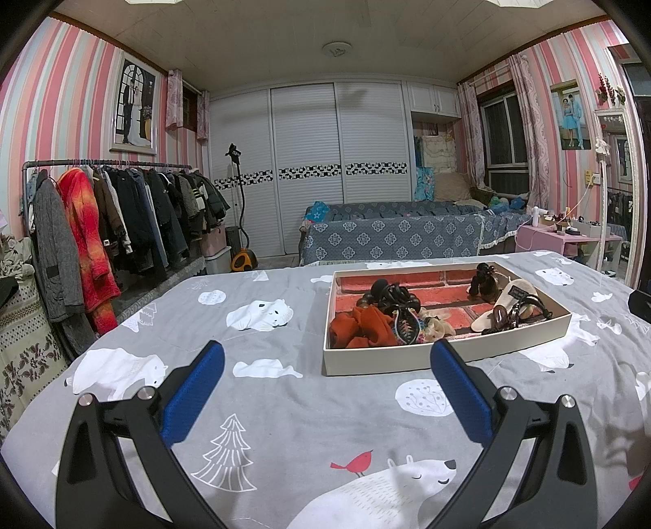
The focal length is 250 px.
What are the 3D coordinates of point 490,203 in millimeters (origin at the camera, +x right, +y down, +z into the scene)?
(2084, -806, 2605)

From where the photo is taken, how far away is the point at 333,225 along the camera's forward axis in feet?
5.046

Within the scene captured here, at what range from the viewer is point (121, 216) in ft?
3.446

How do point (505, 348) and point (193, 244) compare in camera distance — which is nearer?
point (505, 348)

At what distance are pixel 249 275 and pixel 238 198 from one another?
3.158 metres

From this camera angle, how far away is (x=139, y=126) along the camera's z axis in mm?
1610

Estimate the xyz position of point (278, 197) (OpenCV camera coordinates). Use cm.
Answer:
(-66.4, -98.6, 341.0)

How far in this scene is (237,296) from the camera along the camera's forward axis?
45.3cm

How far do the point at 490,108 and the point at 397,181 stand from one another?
6.294 feet

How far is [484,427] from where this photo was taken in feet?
0.154

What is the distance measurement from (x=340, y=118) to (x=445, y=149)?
1.695 metres

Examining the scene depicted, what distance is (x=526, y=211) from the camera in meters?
1.877

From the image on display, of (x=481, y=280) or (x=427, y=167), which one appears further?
(x=427, y=167)

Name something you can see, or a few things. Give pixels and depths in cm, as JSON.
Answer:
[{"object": "pale headband", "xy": [509, 301], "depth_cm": 28.4}, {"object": "orange scrunchie", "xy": [362, 328], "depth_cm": 25.2}, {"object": "bedspread", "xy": [285, 407], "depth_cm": 20.1}, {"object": "shallow white tray", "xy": [407, 358], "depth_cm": 22.8}]

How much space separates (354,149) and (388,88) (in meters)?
1.151

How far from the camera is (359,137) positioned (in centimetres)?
318.7

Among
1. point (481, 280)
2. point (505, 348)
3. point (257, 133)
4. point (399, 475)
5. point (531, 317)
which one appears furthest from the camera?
point (257, 133)

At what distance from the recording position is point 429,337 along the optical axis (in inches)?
10.38
